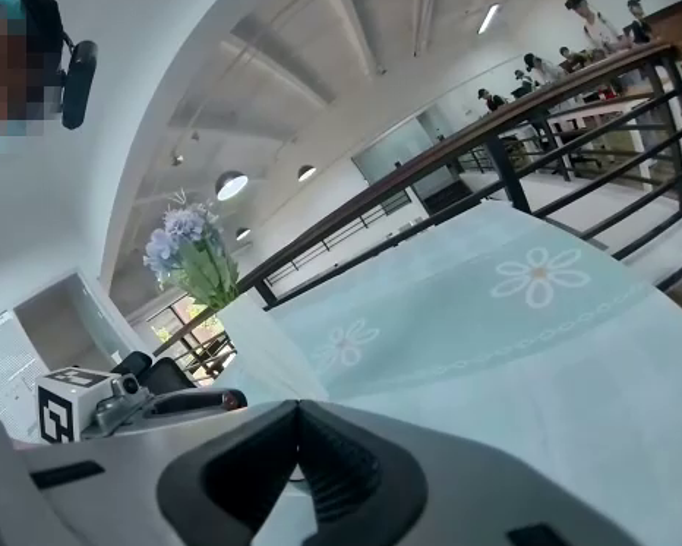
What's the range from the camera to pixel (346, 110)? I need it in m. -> Close to 4.854 meters.
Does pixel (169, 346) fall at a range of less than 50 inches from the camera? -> no
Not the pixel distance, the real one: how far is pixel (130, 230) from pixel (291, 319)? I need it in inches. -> Just about 174.3 inches.
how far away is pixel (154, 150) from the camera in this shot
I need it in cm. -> Pixel (154, 150) sits about 111.9 centimeters away.
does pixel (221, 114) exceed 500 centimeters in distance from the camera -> no
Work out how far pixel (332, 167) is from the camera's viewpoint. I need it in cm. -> Maybe 555.9 centimeters.
